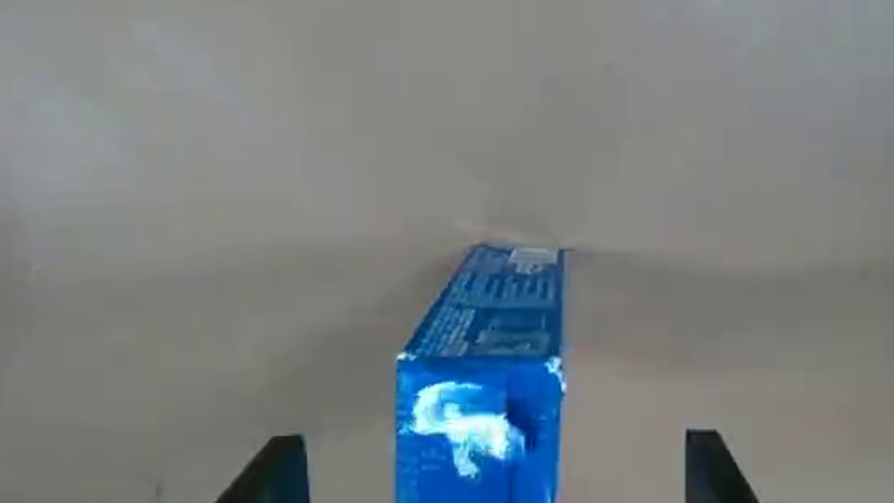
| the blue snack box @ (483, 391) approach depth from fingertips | 6cm |
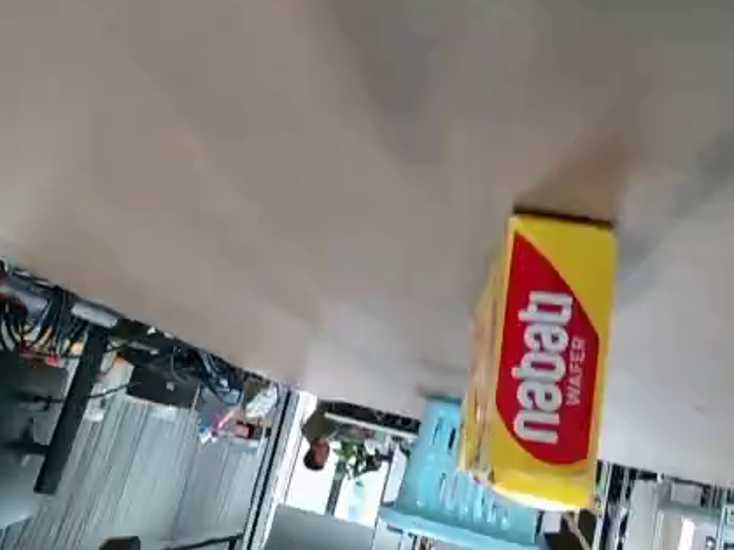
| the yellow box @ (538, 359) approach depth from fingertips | 6cm |
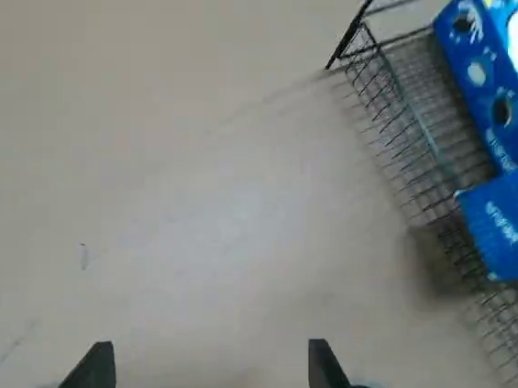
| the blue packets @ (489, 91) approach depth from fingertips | 17cm |
